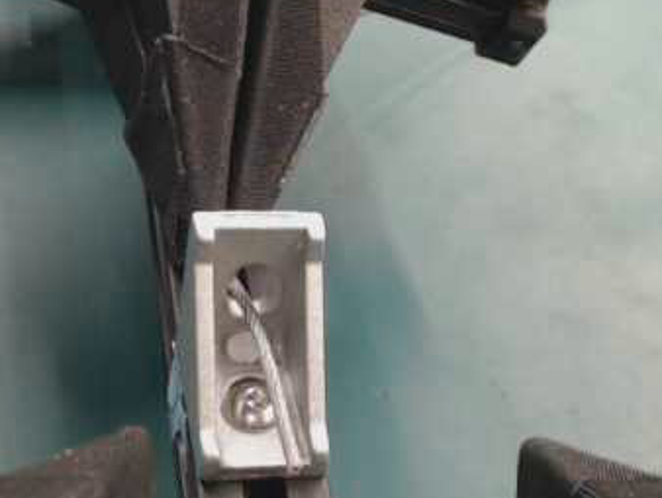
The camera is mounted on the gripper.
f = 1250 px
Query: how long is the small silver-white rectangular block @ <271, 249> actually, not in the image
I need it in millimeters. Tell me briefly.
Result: I'd put the small silver-white rectangular block @ <271, 249> at 38 millimetres.
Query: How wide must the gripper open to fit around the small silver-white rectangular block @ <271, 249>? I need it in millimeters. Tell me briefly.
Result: It's about 22 millimetres across.
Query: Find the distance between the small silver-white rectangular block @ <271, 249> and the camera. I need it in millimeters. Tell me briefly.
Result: The camera is 182 millimetres from the small silver-white rectangular block @ <271, 249>.
